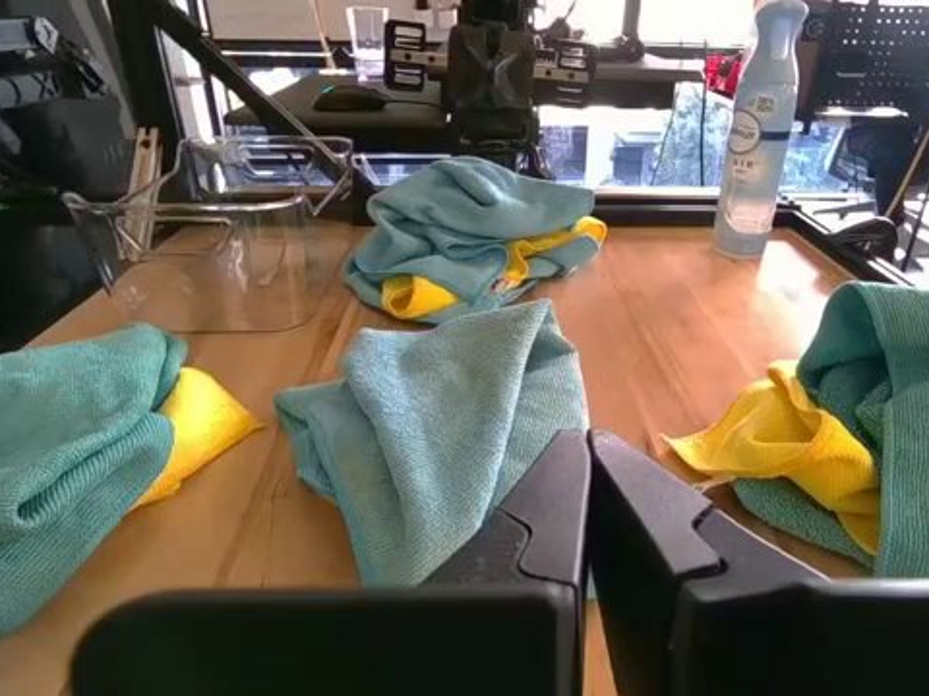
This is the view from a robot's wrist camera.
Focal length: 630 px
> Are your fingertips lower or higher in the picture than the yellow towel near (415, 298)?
The fingertips are lower in the picture.
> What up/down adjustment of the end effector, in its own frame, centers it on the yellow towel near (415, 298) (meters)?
Move 0.083 meters down.
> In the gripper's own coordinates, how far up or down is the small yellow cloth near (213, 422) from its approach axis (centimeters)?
Shift 11.2 centimeters down.
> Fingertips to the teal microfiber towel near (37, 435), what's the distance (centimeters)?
Around 31.0 centimeters, I'd say.
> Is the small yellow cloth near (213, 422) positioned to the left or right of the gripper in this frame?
Left for the small yellow cloth near (213, 422).
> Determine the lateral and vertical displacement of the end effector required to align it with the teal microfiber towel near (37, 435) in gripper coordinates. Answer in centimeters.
It's 24.6 centimeters left and 8.7 centimeters down.
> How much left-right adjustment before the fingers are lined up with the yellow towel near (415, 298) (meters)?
0.105 meters left or so.
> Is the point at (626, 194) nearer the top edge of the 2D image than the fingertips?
Yes.
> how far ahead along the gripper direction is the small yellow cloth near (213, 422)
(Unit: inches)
I'd say 9.0 inches.
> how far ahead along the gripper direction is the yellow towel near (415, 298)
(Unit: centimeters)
39.0 centimeters ahead.
